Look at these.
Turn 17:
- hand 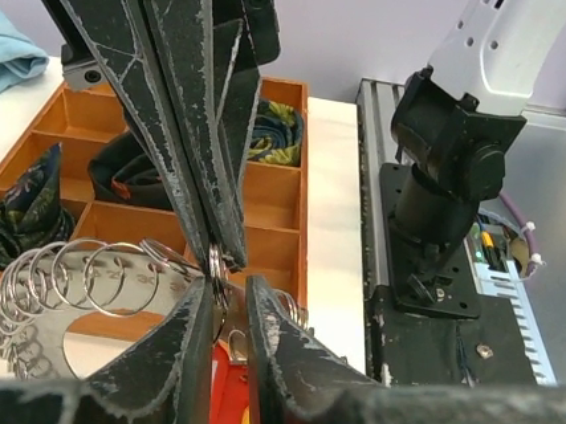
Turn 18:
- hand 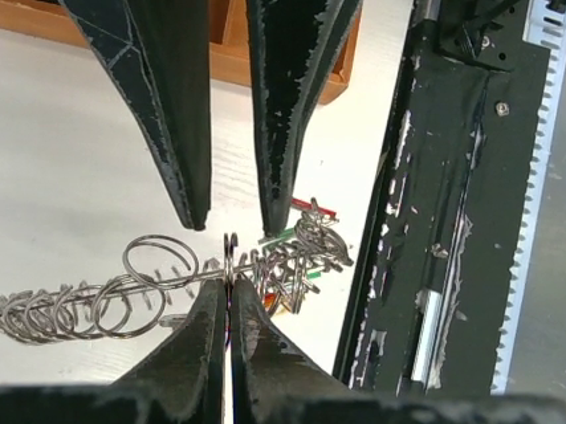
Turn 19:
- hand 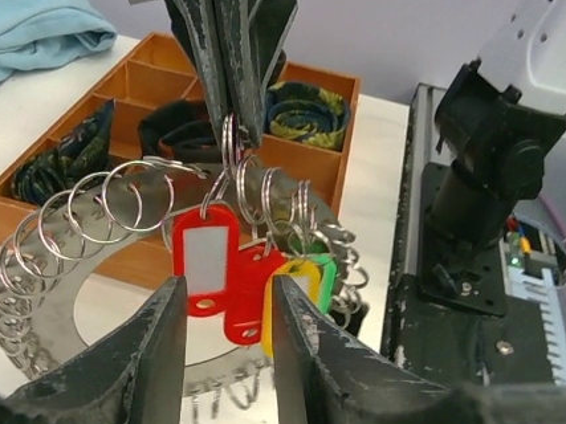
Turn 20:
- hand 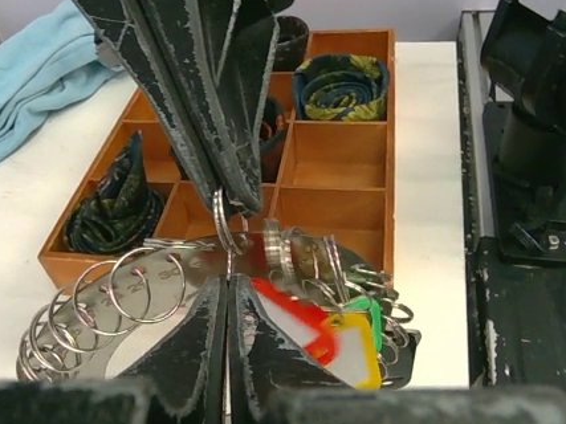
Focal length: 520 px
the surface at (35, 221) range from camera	475 mm
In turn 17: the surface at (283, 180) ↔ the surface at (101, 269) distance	321 mm
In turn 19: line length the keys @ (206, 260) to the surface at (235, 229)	14 mm
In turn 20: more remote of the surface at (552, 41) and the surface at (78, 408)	the surface at (552, 41)
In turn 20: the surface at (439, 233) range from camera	423 mm
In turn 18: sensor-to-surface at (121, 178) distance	359 mm
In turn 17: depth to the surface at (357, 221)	503 mm
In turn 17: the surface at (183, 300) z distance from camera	121 mm
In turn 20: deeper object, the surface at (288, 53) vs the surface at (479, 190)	the surface at (288, 53)
